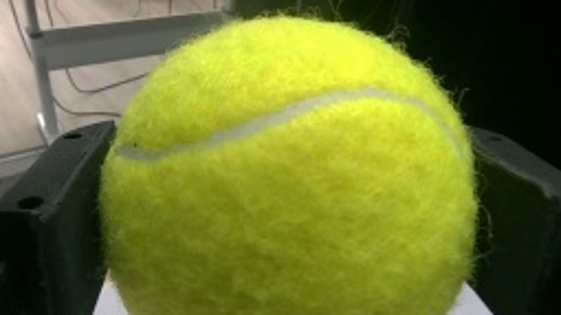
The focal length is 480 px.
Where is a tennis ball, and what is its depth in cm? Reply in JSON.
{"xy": [289, 194], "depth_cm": 7.1}
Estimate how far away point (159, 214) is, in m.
0.078
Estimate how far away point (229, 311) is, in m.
0.077
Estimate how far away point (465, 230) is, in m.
0.083
